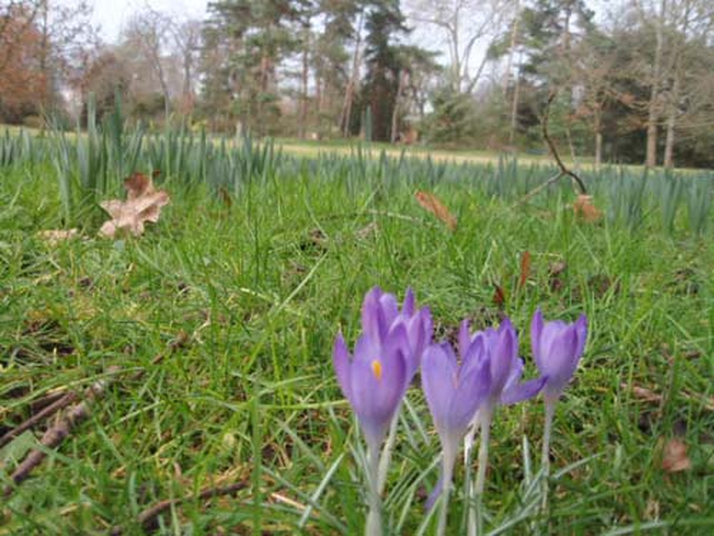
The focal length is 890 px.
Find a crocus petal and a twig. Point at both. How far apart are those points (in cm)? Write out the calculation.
Crocus petal: at (377, 393), depth ~ 38.5 cm
Twig: at (59, 432), depth ~ 54.7 cm
Offset across the image ~ 19.8 cm
Depth offset = 54.7 - 38.5 = 16.2 cm
Straight-line distance = sqrt(offset across the image**2 + depth offset**2) = sqrt(19.8**2 + 16.2**2) = 25.6 cm
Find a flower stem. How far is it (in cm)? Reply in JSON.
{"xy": [547, 449], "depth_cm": 45.3}
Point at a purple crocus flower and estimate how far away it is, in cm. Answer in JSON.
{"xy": [451, 405], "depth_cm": 39.9}
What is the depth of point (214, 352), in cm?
66.1
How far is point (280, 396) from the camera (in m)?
0.598
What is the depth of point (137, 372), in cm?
63.5
